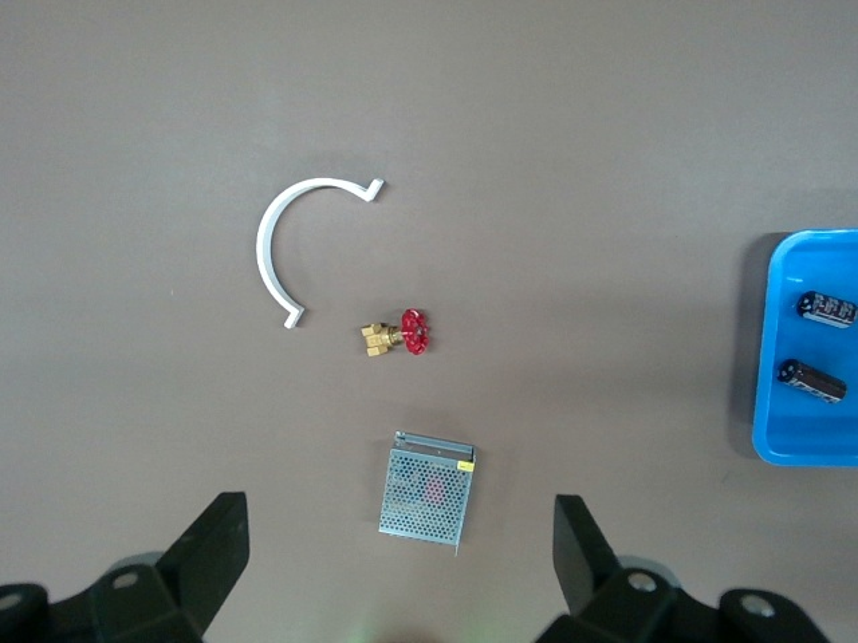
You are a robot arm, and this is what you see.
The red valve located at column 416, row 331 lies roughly 41.0 cm from the fingertips.
